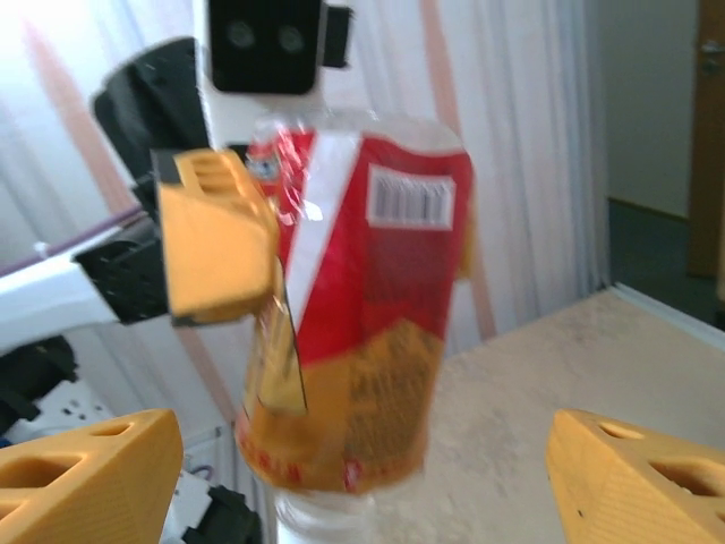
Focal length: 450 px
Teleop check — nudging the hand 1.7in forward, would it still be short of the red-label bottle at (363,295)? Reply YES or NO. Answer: NO
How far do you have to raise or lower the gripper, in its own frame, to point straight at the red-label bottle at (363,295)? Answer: up: 0.9in
